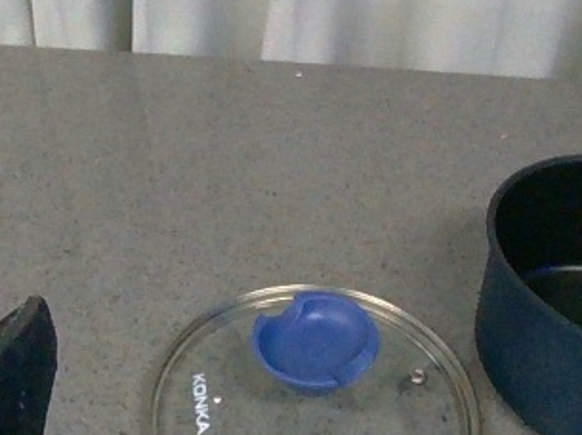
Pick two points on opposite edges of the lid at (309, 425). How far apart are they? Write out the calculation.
Real size: about 16.3 cm
Edges: (149, 425), (478, 425)
Apparent size = 478 - 149 = 329 px
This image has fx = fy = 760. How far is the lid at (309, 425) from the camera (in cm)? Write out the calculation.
Depth = focal length * real size / apparent size = 760 * 16.3 / 329 = 37.7 cm
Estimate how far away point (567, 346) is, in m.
0.331
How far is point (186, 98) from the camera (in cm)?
68.9
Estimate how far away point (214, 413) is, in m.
0.383
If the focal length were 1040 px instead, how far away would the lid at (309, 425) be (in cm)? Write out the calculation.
Depth = focal length * real size / apparent size = 1040 * 16.3 / 329 = 51.5 cm
